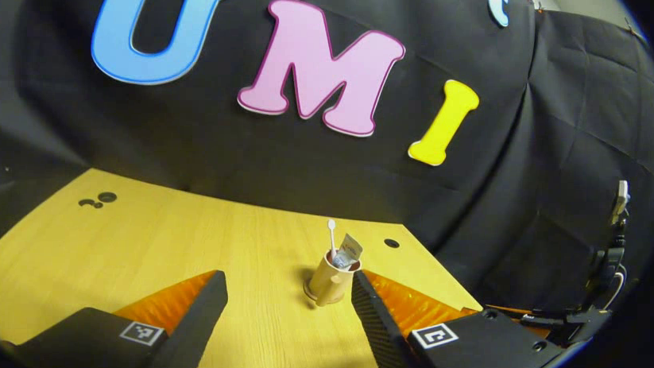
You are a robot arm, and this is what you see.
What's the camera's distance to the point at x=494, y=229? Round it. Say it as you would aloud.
Eighty-five centimetres.
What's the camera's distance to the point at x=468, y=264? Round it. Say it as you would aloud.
Ninety centimetres.
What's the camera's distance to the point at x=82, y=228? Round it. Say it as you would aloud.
Thirty-three centimetres.
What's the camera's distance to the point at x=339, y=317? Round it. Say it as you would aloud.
Forty-two centimetres.
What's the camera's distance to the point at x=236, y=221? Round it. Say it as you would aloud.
Sixty-one centimetres.
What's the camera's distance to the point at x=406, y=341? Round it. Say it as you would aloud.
Eight centimetres.
